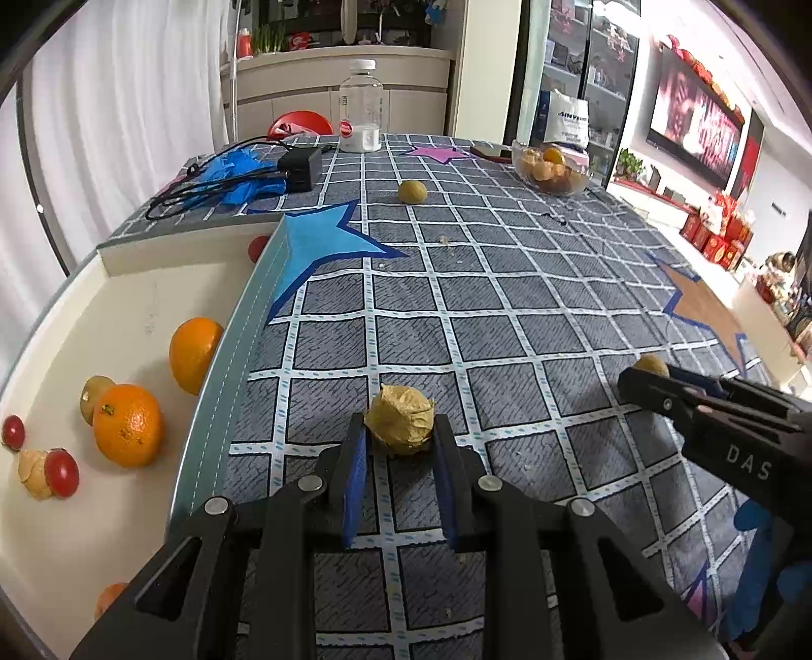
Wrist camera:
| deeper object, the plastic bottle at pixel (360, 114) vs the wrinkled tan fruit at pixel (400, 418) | the plastic bottle |
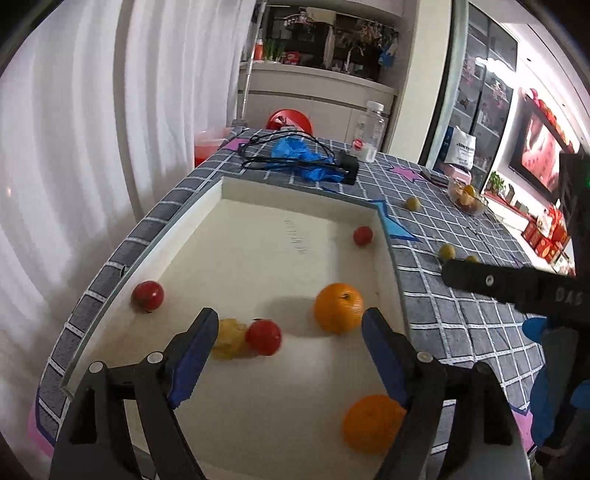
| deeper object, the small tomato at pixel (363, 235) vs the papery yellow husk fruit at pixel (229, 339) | the small tomato |
